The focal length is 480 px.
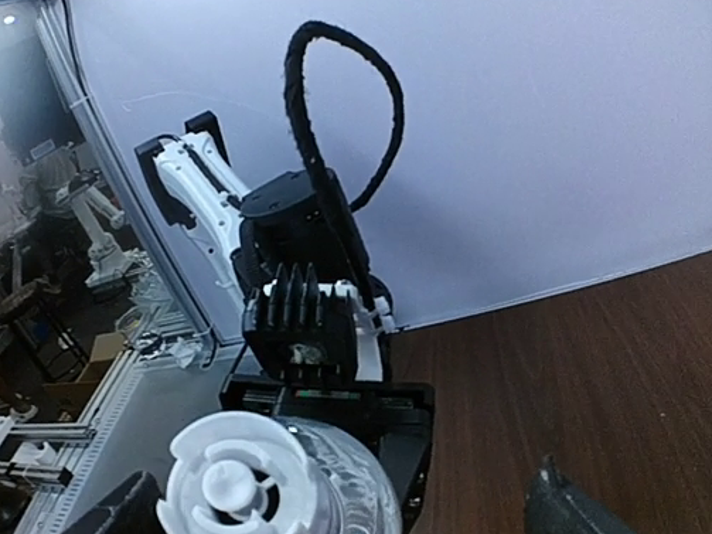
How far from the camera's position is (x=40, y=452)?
0.76 metres

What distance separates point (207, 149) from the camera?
44.3 centimetres

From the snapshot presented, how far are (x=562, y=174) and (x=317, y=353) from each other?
62.6 cm

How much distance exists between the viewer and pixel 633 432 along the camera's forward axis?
1.553 feet

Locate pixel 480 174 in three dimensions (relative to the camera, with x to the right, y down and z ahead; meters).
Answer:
(0.185, -0.135, 0.689)

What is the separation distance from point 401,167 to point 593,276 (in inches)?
15.32

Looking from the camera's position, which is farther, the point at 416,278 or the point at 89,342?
the point at 89,342

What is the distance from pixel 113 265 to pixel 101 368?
22.86 inches

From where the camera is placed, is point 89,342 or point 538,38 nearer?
point 538,38

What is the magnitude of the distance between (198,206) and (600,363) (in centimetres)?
52.8

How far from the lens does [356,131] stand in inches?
26.24

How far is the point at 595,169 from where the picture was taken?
66.8 cm

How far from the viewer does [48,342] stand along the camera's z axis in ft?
9.49

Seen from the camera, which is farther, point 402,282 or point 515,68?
point 402,282

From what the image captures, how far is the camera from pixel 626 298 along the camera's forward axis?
652 mm

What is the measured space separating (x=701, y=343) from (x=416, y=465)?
554 mm

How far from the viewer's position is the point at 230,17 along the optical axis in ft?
1.93

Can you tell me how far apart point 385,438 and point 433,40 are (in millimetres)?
552

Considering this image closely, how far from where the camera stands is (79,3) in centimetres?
57.4

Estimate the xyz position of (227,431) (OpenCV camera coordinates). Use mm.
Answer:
(-25, 32, 87)

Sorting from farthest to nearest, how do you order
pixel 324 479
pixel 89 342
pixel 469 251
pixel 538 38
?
pixel 89 342 → pixel 469 251 → pixel 538 38 → pixel 324 479

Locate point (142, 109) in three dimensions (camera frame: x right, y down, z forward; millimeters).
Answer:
(-329, -241, 664)

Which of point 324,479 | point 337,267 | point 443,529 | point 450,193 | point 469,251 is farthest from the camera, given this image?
point 469,251
